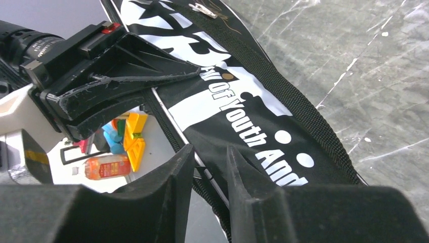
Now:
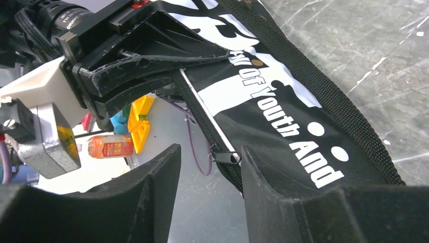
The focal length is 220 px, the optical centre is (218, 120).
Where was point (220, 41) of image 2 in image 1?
[192, 58]
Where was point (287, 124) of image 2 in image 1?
[254, 134]
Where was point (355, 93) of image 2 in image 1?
[334, 94]
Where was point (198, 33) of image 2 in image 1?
[170, 52]
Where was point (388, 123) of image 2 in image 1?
[367, 121]
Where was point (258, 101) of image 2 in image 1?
[226, 113]
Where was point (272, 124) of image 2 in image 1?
[240, 135]
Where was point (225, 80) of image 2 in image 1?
[195, 96]
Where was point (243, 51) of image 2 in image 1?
[214, 67]
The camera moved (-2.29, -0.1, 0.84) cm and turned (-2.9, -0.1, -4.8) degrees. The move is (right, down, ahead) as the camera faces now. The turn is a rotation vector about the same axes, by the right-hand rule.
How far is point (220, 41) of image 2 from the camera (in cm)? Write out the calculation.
Same point in image 1: (192, 58)
Lens distortion: small
Corrected for the turn = (192, 58) rotated by (2.9, 0.1, 4.8) degrees = (198, 44)
Shift in x = 198 - 220 = -22 px
Pixels from centre = 198 - 218 = -20 px
Depth = (focal length × move right - pixels from centre × move ahead) / shift = (220 × (-2.29) - (-20) × 0.84) / (-22) = (-503.8 - (-16.8)) / (-22) = -487 / (-22) = 22.1 cm
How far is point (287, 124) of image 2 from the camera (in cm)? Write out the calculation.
Same point in image 1: (254, 134)
Lens distortion: small
Corrected for the turn = (254, 134) rotated by (2.9, 0.1, 4.8) degrees = (253, 126)
Shift in x = 253 - 287 = -34 px
Pixels from centre = 253 - 218 = 35 px
Depth = (focal length × move right - pixels from centre × move ahead) / shift = (220 × (-2.29) - 35 × 0.84) / (-34) = (-503.8 - 29.4) / (-34) = -533.2 / (-34) = 15.7 cm
